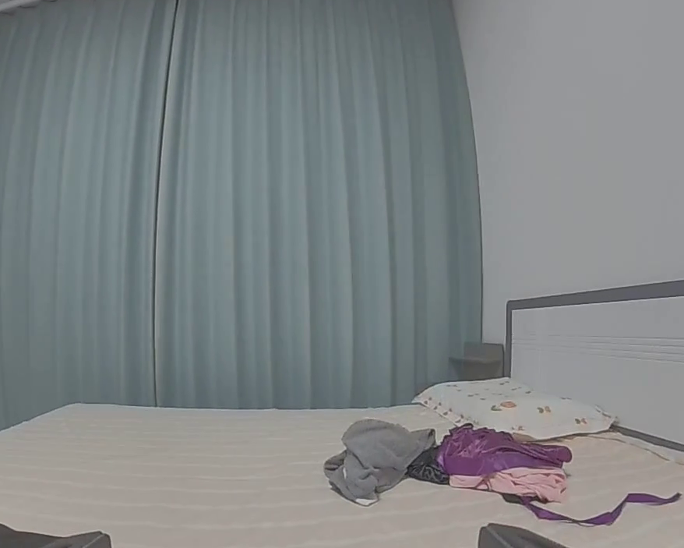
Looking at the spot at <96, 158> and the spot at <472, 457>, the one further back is the spot at <96, 158>.
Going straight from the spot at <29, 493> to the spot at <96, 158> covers 1.8 m.
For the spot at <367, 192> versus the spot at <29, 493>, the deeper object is the spot at <367, 192>.
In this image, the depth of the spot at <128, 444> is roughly 1.0 m.
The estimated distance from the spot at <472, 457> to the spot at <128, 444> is 0.9 m.
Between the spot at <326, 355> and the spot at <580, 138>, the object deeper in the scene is the spot at <326, 355>.
